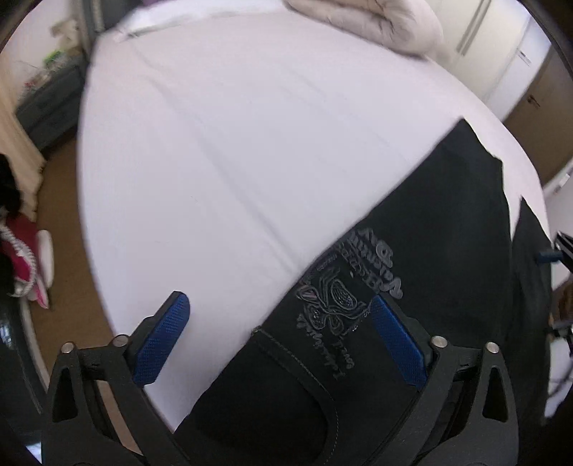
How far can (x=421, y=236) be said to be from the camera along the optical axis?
0.19 metres

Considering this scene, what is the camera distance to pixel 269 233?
0.18 m

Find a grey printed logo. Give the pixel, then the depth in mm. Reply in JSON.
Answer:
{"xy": [344, 298], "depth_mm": 149}

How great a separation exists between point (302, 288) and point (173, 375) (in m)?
0.12

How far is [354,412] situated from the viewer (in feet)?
0.37

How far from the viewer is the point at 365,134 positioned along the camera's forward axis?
26.0cm

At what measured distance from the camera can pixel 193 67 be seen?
0.29 meters

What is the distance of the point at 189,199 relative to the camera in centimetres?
18.3

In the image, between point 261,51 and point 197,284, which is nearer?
point 197,284

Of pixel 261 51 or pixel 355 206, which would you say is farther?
pixel 261 51

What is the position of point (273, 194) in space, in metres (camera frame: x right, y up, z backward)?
(-0.008, 0.035, -0.197)

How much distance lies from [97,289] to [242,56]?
0.43m

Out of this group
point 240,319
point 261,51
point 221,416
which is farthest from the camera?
point 261,51

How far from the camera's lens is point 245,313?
0.15 meters

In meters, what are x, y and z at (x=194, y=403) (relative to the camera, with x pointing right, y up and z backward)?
(-0.064, -0.122, -0.118)

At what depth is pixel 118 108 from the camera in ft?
0.75

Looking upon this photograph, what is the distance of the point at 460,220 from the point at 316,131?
209 millimetres

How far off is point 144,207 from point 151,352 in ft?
0.48
